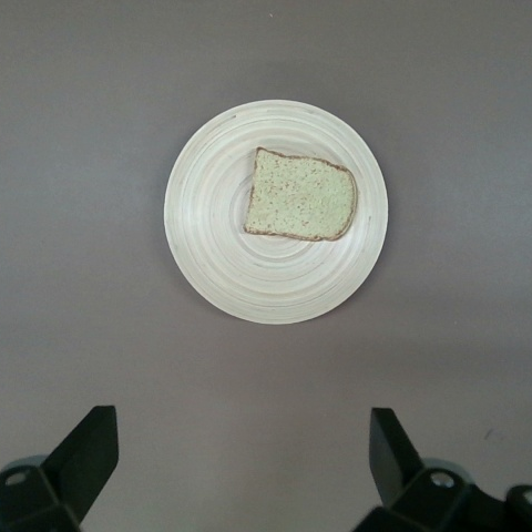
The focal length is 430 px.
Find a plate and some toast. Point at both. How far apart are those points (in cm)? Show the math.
Plate: at (211, 233), depth ≈ 60.6 cm
Toast: at (300, 197), depth ≈ 58.3 cm
Gap across the image ≈ 13.3 cm
Depth gap = 60.6 − 58.3 = 2.3 cm
Straight-line distance = √(gap across the image² + depth gap²) = √(13.3² + 2.3²) = 13.5 cm
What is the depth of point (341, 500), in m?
0.655
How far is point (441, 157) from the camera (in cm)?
60.5
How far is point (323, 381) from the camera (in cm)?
64.0
